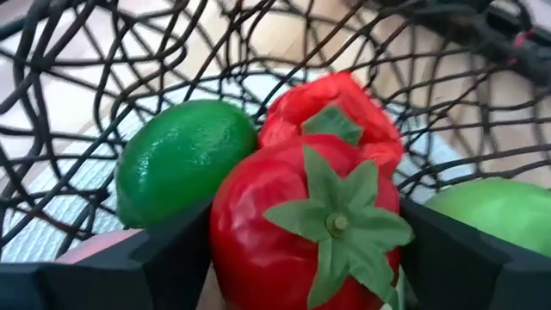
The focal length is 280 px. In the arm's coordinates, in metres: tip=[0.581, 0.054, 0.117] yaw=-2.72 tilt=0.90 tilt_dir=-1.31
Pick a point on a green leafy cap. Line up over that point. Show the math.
Green leafy cap: pixel (293, 224)
Where the gripper would land: (303, 206)
Gap right in the picture ≈ -0.012 m
Gap up in the picture ≈ -0.018 m
Picture right, in the arm's axes = (cos(yaw), sin(yaw)) = (cos(-2.72), sin(-2.72)) = (-0.912, -0.409)
Picture up, in the arm's axes = (-sin(yaw), cos(yaw)) = (0.409, -0.912)
Move = gap right × picture right + gap up × picture up = -0.012 × (-0.912, -0.409) + (-0.018) × (0.409, -0.912) = (0.004, 0.021) m
Target = tip + move = (0.581, 0.054) + (0.004, 0.021) = (0.585, 0.075) m
Distance to move = √(0.004² + 0.021²) = 0.021 m
Lined up before moving (within 0.02 m)? 0.021 ≥ 0.02, so no
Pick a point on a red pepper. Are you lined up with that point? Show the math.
Red pepper: pixel (331, 104)
Where the gripper would land: (303, 206)
Gap right in the picture ≈ 0.018 m
Gap up in the picture ≈ 0.058 m
Picture right, in the arm's axes = (cos(yaw), sin(yaw)) = (cos(-2.72), sin(-2.72)) = (-0.912, -0.409)
Picture up, in the arm's axes = (-sin(yaw), cos(yaw)) = (0.409, -0.912)
Move = gap right × picture right + gap up × picture up = 0.018 × (-0.912, -0.409) + 0.058 × (0.409, -0.912) = (0.007, -0.060) m
Target = tip + move = (0.581, 0.054) + (0.007, -0.060) = (0.588, -0.006) m
Distance to move = √(0.007² + (-0.060)²) = 0.060 m
Lined up (within 0.02 m)? 0.060 ≥ 0.02, so no
